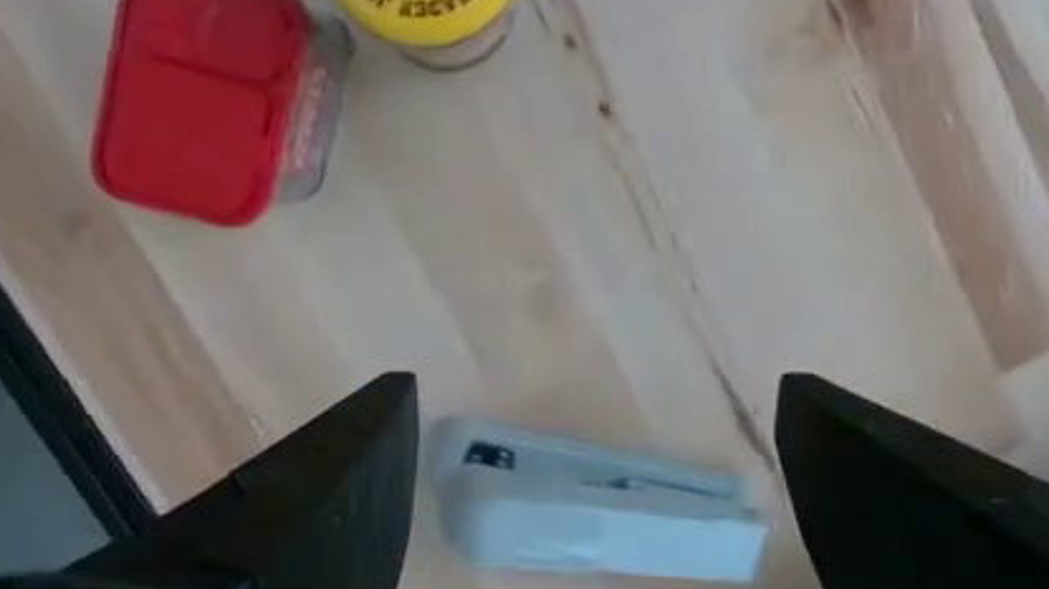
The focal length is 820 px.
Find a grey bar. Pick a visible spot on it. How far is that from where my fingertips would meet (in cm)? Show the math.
Where the fingertips would meet: pixel (607, 407), depth ~ 10.9 cm
Grey bar: pixel (605, 511), depth ~ 28.2 cm
Ahead = object depth - fingertip depth = 28.2 - 10.9 = 17.3 cm
Right of the fingertips ~ 1.6 cm
Down from the fingertips ~ 6.6 cm
Straight-line distance = sqrt(ahead**2 + right**2 + down**2) = sqrt(17.3**2 + 1.6**2 + 6.6**2) = 18.6 cm
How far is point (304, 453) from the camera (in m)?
0.079
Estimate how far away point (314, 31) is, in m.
0.233
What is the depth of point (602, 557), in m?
0.282
